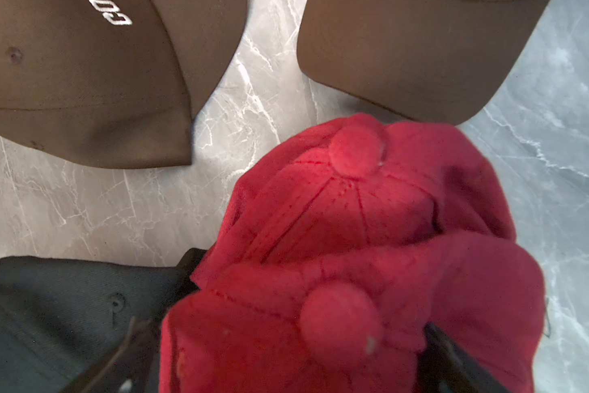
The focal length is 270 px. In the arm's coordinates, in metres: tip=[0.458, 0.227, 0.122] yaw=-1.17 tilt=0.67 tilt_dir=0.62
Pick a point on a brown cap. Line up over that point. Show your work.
Brown cap: pixel (79, 59)
Spot straight below the gripper: (309, 287)
Offset right in the picture ≈ -0.138 m
Offset up in the picture ≈ 0.135 m
Picture right, in the arm's axes = (cos(yaw), sin(yaw)) = (cos(-1.17), sin(-1.17)) = (0.390, -0.921)
Picture up, in the arm's axes = (-sin(yaw), cos(yaw)) = (0.921, 0.390)
Move = offset right · picture right + offset up · picture up = -0.138 · (0.390, -0.921) + 0.135 · (0.921, 0.390) = (0.071, 0.180) m
Target = tip + move = (0.458, 0.227) + (0.071, 0.180) = (0.529, 0.407) m
Length of the move = √(0.071² + 0.180²) = 0.193 m
Lined up to begin with (within 0.02 m)? 0.193 ≥ 0.02, so no
